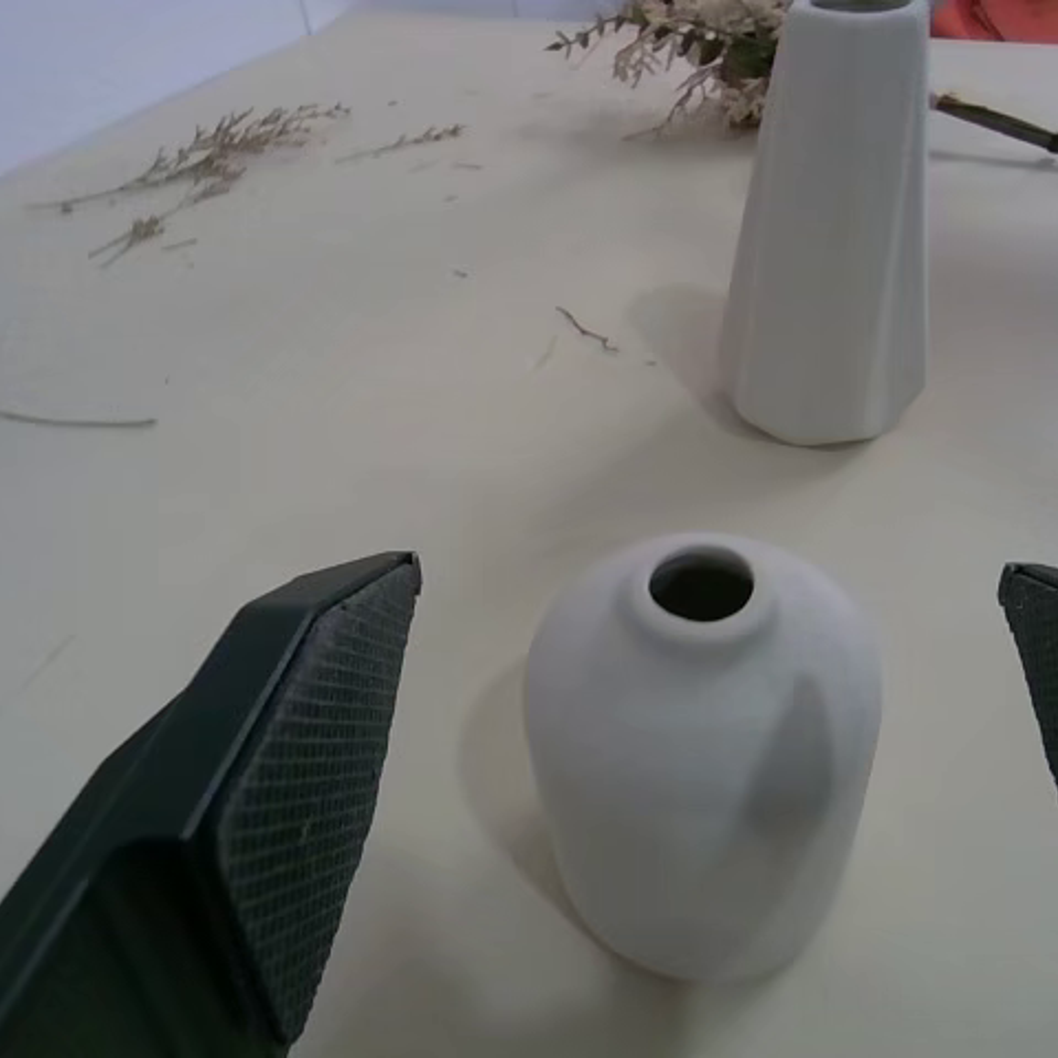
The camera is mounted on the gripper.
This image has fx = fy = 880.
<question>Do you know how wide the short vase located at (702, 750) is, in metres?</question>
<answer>approx. 0.060 metres</answer>
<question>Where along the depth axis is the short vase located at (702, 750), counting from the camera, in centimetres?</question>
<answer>approx. 13.4 centimetres</answer>
